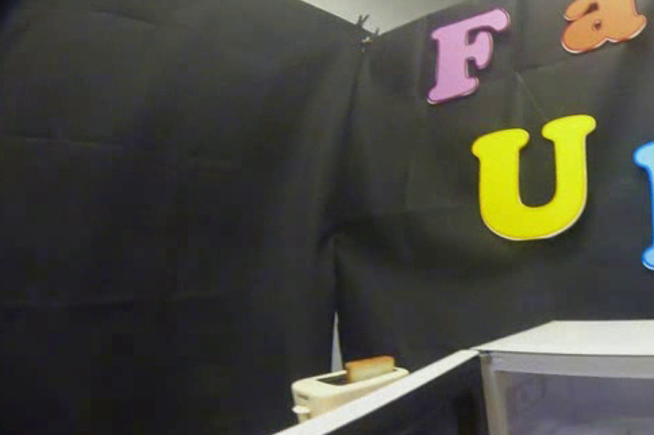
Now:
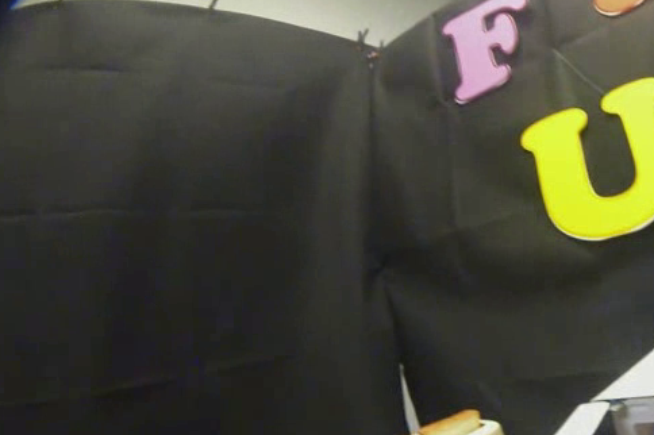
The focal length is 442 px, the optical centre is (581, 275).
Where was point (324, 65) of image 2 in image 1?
[323, 43]
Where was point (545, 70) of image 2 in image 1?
[506, 89]
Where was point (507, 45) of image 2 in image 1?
[481, 60]
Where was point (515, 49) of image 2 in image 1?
[487, 65]
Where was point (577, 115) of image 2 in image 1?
[521, 134]
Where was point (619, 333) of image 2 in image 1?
[514, 318]
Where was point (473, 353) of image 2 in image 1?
[395, 318]
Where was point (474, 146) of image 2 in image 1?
[433, 143]
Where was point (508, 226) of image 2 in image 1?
[447, 215]
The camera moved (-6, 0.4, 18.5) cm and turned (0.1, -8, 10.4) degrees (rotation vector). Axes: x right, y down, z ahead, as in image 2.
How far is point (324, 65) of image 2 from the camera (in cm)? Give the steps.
Match in image 1: (323, 43)
Lens distortion: too large to triangulate
Depth by eye ≈ 100.2 cm
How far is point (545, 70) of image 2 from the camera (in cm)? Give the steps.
Match in image 1: (506, 89)
Lens distortion: too large to triangulate
Depth by eye ≈ 88.7 cm
